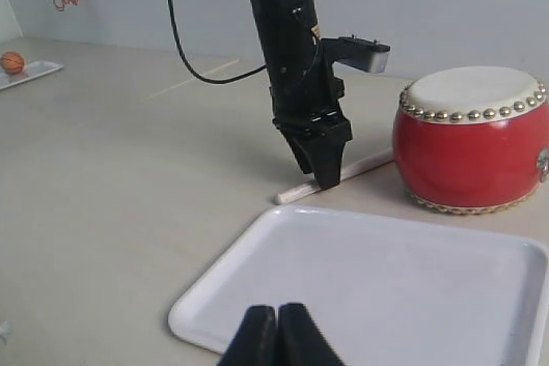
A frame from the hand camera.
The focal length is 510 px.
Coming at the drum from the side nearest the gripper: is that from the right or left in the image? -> Left.
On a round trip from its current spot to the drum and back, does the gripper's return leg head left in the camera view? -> Yes.
